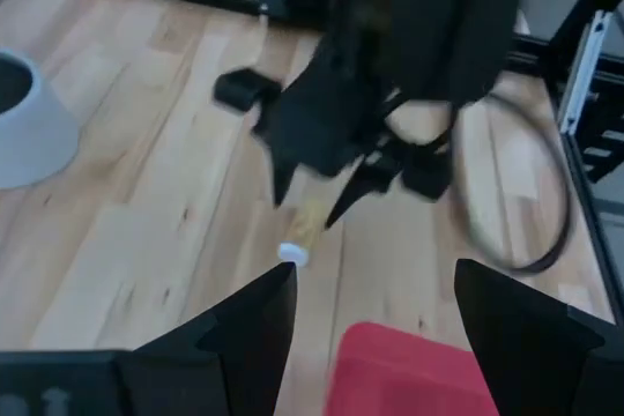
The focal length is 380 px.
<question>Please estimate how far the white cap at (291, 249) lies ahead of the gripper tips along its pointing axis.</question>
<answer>8.5 inches.</answer>
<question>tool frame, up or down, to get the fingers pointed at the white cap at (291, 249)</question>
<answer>Down.</answer>
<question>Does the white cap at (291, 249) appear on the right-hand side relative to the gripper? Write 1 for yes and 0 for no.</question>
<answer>0</answer>
